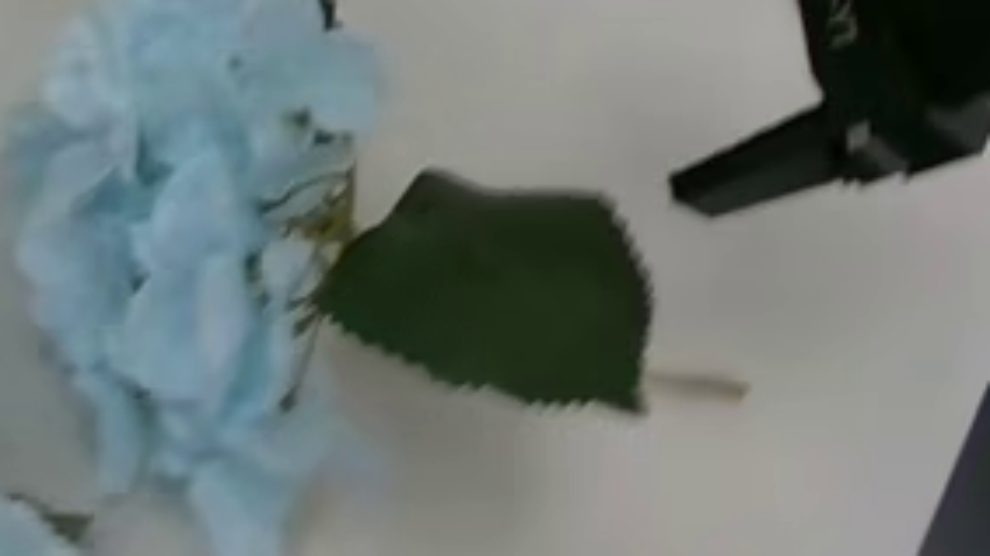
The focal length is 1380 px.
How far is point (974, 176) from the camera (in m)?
0.721
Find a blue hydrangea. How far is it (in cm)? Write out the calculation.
Location: (176, 169)
Endpoints: (24, 225), (319, 257)
Span in pixels = √((319 − 24)² + (257 − 225)²) = 297 px
Real span ≈ 7.7 cm
Distance from the camera = focal length × real span ÷ span in pixels = 1380 × 7.7 ÷ 297 = 35.8 cm
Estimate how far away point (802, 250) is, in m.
0.604
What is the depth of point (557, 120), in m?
0.533
